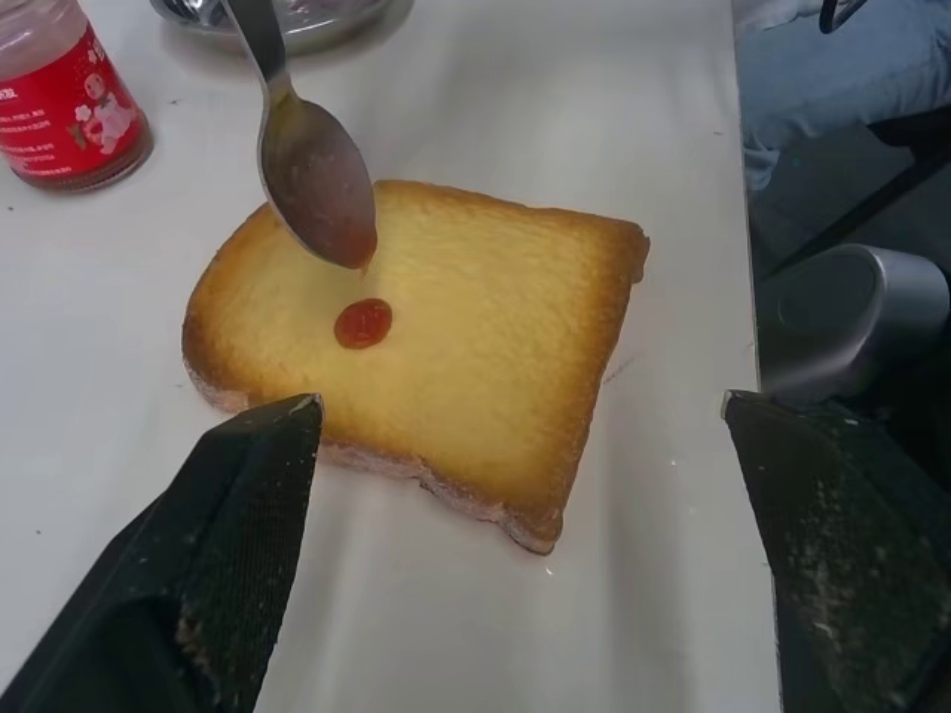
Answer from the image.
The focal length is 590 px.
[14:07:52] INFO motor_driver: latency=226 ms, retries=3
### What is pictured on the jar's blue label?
The jar's label is red, not blue.

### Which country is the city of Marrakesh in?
Morocco

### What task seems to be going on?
Someone or something seems to be putting a red, jam-like topping on a slice of bread with a spoon.

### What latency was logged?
226 ms

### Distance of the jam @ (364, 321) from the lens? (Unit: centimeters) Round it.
Around 17 cm.

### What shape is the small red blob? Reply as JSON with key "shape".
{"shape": "oval"}

